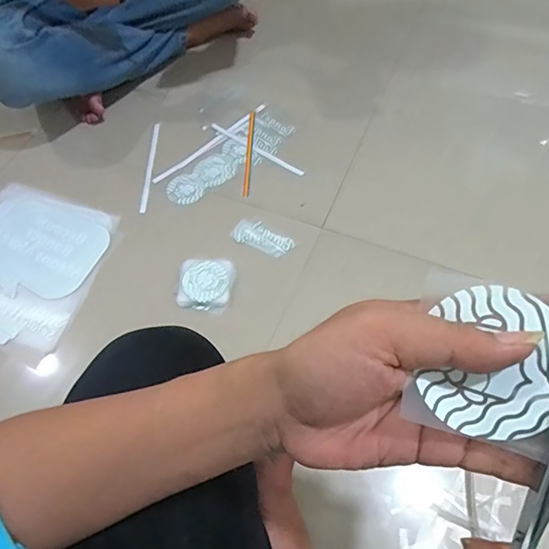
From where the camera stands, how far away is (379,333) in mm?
196

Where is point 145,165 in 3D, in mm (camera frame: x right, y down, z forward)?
(-239, -202, 833)

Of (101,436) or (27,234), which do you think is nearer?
(101,436)

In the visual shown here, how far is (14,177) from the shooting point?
2.692 feet

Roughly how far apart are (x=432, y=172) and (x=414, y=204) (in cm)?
7.4

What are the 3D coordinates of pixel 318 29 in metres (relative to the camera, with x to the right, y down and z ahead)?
(0.103, -0.572, 1.050)

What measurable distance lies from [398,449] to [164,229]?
23.76 inches

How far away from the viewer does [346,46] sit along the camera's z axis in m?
1.012

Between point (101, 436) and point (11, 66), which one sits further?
point (11, 66)

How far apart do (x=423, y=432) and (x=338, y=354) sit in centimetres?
6.5

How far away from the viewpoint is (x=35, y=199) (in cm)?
79.5

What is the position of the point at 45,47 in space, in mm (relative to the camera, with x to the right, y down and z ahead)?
(-376, -372, 736)

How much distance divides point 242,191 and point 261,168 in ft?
0.205

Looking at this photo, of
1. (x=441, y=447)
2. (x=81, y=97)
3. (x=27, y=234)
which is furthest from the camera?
(x=81, y=97)

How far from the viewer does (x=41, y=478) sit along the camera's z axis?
28.3 cm

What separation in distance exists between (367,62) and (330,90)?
0.437 feet

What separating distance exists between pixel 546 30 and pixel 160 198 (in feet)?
2.811

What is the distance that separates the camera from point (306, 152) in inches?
32.62

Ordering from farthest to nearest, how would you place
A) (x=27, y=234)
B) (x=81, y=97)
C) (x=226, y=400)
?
(x=81, y=97)
(x=27, y=234)
(x=226, y=400)

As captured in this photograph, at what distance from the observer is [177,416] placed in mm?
258

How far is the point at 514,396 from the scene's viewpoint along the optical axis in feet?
0.659

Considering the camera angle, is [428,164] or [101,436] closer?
[101,436]

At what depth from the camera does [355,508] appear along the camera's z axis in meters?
0.545
